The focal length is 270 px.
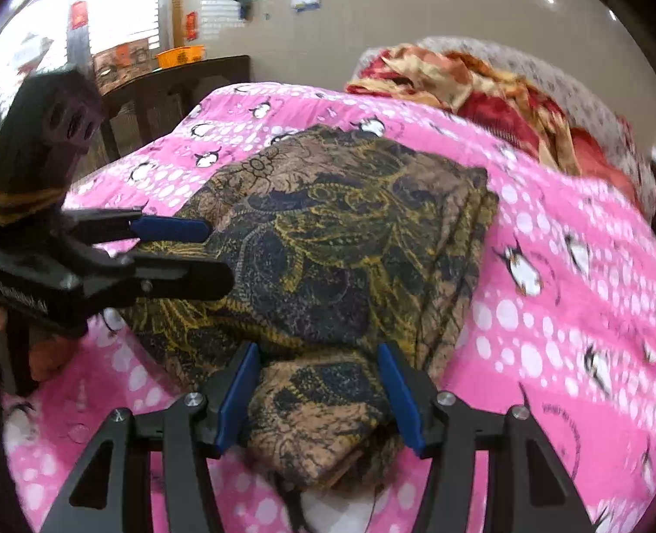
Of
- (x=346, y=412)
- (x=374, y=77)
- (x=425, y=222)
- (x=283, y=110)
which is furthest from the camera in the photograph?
(x=374, y=77)

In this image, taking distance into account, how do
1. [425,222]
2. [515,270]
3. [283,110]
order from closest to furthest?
[425,222], [515,270], [283,110]

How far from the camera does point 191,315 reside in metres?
0.115

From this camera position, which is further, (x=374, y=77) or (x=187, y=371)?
(x=374, y=77)

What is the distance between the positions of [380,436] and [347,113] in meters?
0.377

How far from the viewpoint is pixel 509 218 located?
209 millimetres

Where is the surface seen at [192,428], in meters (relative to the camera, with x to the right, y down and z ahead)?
(-0.038, 0.046, 0.058)

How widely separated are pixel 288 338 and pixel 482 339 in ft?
0.388

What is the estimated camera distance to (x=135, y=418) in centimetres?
5.9

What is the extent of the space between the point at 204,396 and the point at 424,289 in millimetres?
107

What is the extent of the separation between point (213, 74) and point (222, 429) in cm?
188.6

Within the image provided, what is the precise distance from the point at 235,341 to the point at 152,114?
1656mm

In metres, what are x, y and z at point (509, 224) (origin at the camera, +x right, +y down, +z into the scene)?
(0.170, -0.041, 0.205)

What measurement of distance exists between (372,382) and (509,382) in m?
0.093

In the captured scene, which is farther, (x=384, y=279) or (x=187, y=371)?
(x=384, y=279)

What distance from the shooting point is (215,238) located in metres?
0.154

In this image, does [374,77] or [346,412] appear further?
[374,77]

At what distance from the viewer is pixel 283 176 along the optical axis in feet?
0.677

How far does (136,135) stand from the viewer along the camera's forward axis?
1493 millimetres

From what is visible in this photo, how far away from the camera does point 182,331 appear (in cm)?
11.0

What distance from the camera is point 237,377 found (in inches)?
3.32

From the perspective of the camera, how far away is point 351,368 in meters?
0.097

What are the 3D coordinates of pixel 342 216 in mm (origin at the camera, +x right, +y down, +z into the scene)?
(8, -29, 153)
